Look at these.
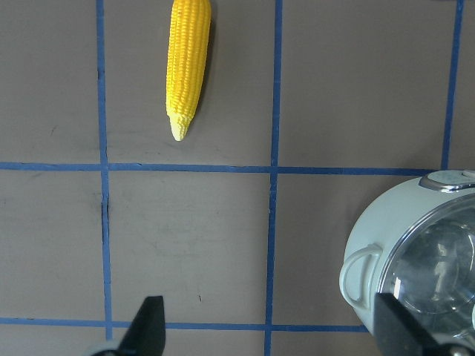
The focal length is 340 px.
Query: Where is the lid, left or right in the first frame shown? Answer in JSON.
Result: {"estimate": "right"}
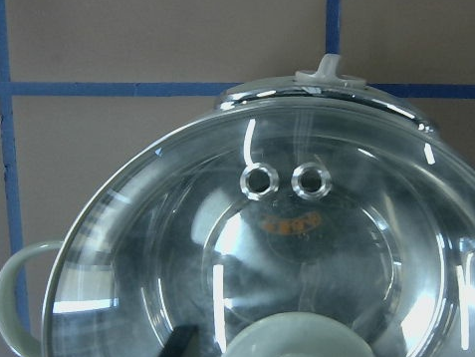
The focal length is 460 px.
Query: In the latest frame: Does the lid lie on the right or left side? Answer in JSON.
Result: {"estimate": "right"}
